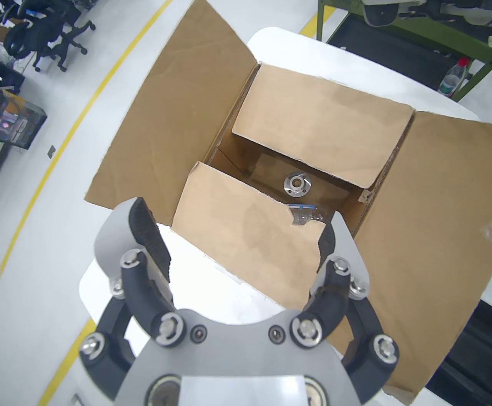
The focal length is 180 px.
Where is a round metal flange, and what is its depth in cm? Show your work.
Pixel: (296, 183)
Opposite edges: (283, 184), (311, 184)
Span in the image = 311 - 283 = 28 px
True span ≈ 5.6 cm
Depth = focal length × true span / span in the image = 180 × 5.6 / 28 = 36.0 cm
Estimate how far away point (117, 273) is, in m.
0.076
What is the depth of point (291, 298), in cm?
22.3
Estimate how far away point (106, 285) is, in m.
0.514
